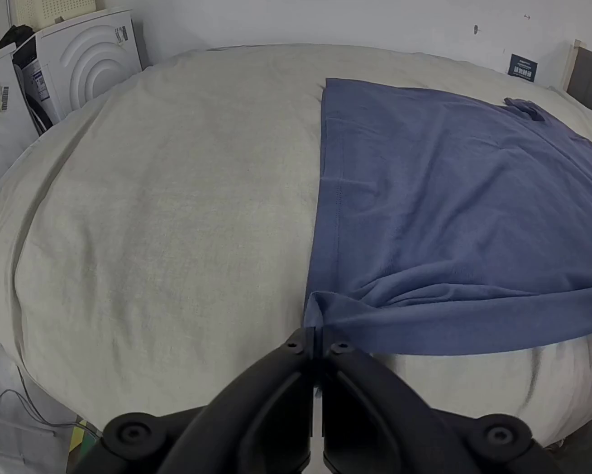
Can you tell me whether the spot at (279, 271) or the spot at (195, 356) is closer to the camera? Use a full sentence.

Looking at the spot at (279, 271) and the spot at (195, 356), the camera sits closer to the spot at (195, 356).

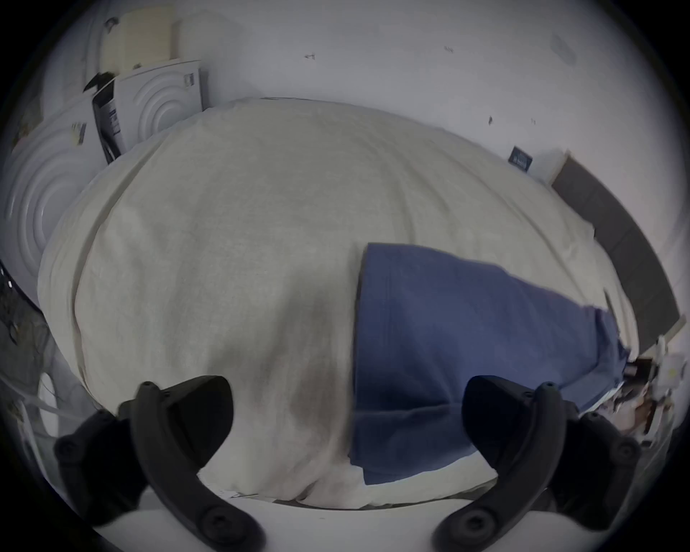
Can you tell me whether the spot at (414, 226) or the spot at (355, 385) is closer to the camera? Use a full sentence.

Looking at the spot at (414, 226) and the spot at (355, 385), the camera sits closer to the spot at (355, 385).

